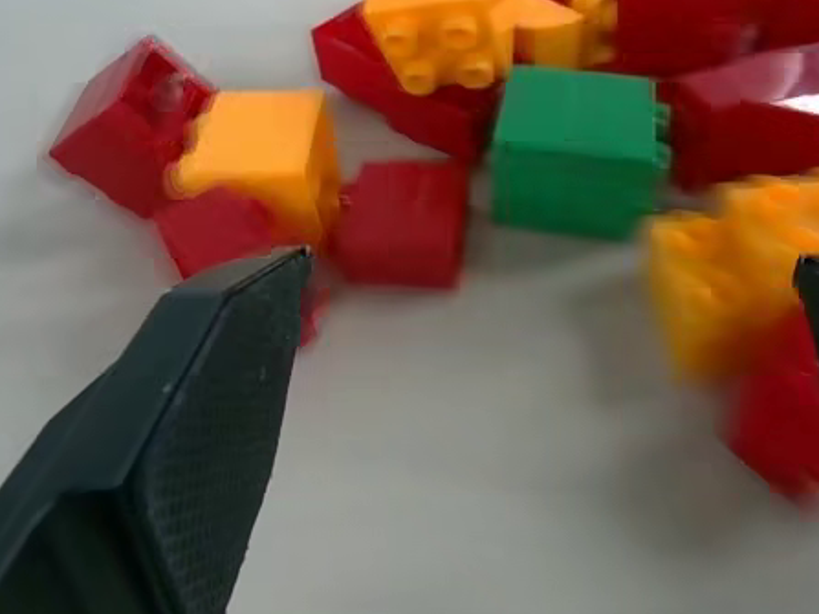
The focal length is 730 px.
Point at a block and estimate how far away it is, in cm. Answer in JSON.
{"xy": [125, 129], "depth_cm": 17.4}
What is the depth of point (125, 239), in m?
0.184
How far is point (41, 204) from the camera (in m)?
0.192
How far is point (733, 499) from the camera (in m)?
0.136
